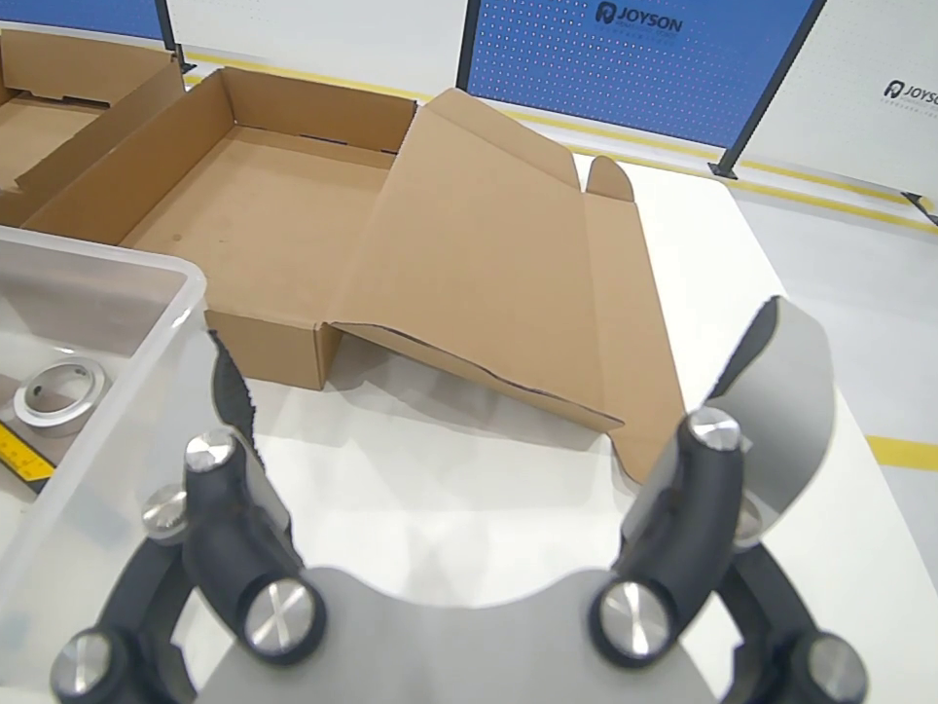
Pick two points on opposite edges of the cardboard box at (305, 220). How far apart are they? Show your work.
Physical span ≈ 47.9 cm
Endpoints: (94, 165), (661, 314)
Span in the image = √((661 - 94)² + (314 - 165)²) = 586 px
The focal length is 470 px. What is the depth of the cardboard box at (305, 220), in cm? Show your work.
Distance = focal length × physical span / span in the image = 470 × 47.9 / 586 = 38.4 cm
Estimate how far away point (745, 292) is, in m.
0.460
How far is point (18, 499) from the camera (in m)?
0.237
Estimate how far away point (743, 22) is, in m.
2.014
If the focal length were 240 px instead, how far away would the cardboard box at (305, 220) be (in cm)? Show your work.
Distance = focal length × physical span / span in the image = 240 × 47.9 / 586 = 19.6 cm
